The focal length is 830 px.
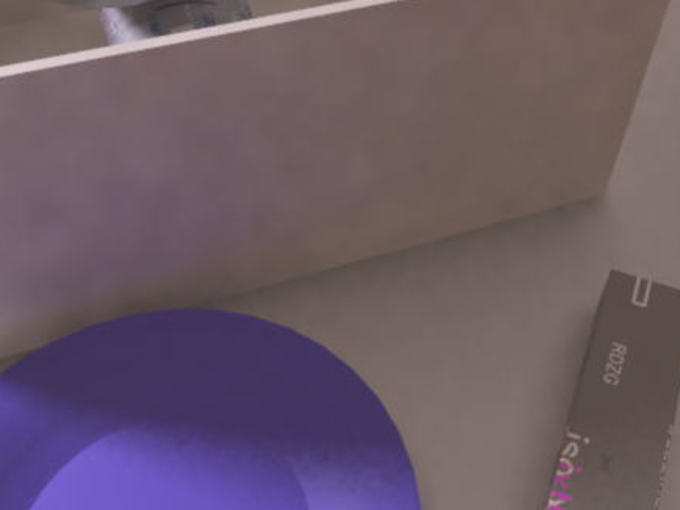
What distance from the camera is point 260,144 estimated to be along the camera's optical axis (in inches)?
14.80

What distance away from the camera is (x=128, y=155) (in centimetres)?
36.0

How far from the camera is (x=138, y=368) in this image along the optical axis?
0.421 m

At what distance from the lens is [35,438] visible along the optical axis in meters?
0.406

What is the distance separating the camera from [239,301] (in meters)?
0.457

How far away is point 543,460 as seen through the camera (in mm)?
395

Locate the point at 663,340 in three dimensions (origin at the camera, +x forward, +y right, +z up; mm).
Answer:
(390, 157, -41)

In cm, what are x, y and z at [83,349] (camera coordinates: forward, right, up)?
(42.0, -12.1, -4.6)

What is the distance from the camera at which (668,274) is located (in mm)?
454

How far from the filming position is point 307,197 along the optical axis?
41.4 cm

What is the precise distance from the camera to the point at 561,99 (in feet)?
1.345
